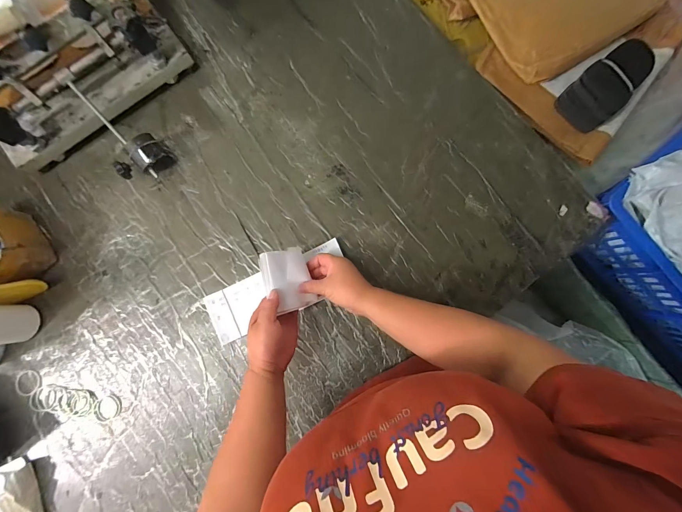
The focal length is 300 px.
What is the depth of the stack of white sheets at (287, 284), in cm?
47.1
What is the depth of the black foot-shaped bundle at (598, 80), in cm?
55.3
